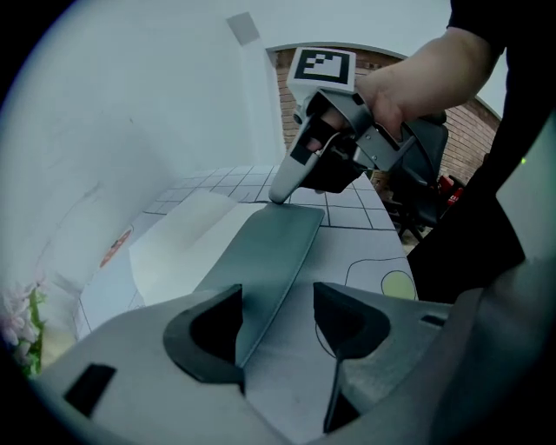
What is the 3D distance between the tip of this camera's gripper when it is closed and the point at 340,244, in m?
0.096

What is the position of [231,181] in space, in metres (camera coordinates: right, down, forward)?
(-0.132, -0.109, 0.340)

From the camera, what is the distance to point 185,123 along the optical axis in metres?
0.379

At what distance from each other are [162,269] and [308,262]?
0.209 m

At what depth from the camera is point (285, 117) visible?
962 mm

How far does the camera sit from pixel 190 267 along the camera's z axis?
0.154 meters

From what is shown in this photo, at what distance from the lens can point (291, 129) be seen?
3.364 ft

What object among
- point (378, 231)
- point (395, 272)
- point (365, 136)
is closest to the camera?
point (365, 136)

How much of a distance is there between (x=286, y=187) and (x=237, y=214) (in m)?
0.120

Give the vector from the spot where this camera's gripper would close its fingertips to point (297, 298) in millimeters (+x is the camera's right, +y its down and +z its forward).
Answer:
(11, 28, 15)

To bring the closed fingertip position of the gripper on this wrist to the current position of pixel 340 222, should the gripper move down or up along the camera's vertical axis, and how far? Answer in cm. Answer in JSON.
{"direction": "up", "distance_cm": 5.1}

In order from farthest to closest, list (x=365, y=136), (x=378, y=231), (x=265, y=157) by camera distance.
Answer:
(x=265, y=157)
(x=378, y=231)
(x=365, y=136)

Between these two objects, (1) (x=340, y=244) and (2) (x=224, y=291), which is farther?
(1) (x=340, y=244)

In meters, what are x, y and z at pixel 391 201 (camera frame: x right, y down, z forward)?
(1.148, -0.202, 1.107)

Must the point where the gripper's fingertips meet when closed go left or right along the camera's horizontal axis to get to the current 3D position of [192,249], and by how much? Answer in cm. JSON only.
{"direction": "left", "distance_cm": 13.9}

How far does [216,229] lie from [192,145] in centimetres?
47.4

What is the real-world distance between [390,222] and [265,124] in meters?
1.042

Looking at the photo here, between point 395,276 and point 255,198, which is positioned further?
point 255,198

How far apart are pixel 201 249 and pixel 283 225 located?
0.430 feet

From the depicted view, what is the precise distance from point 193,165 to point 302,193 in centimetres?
48.0

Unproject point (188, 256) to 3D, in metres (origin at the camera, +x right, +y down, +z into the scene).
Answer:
(-0.133, 0.053, 0.166)

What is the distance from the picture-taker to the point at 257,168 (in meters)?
0.388

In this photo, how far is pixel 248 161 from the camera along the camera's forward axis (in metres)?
0.884

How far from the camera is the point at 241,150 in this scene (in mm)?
798

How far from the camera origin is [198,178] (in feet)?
1.275

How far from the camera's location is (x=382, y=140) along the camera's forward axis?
100 millimetres

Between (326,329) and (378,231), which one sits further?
(378,231)
